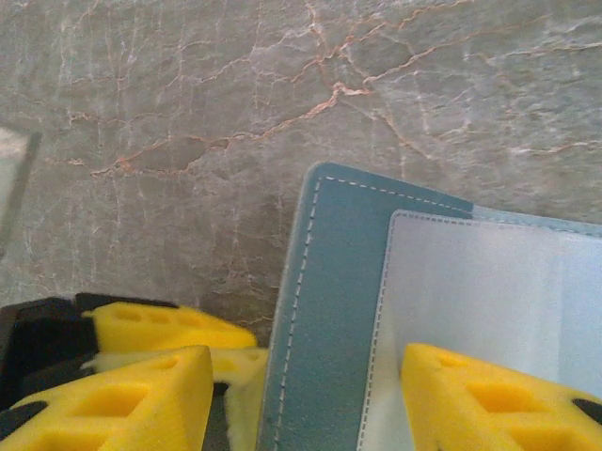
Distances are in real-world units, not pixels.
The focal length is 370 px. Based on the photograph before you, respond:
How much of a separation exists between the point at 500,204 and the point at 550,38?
2.06 inches

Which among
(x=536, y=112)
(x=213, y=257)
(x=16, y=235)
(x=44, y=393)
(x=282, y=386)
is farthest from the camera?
(x=16, y=235)

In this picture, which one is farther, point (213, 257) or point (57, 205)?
point (57, 205)

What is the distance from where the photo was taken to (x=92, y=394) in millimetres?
69

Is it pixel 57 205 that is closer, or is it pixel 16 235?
pixel 57 205

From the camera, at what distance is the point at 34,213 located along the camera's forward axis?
0.235 meters

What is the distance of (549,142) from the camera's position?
0.362 feet

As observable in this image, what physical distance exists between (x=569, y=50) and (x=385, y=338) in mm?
101

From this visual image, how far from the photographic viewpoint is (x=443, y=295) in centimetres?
10.7

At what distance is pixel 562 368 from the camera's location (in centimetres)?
10.2

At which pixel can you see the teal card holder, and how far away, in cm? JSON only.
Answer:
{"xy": [329, 283], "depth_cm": 9.6}

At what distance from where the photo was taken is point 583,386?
0.101 metres

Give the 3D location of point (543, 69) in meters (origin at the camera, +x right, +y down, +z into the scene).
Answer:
(0.073, -0.047, 0.112)

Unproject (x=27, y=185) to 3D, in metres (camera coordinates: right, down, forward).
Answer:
(-0.181, -0.024, 0.239)

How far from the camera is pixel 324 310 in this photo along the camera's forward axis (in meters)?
0.095

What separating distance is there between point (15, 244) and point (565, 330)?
30.3 centimetres

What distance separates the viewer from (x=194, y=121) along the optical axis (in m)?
0.174

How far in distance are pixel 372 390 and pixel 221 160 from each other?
0.375 feet
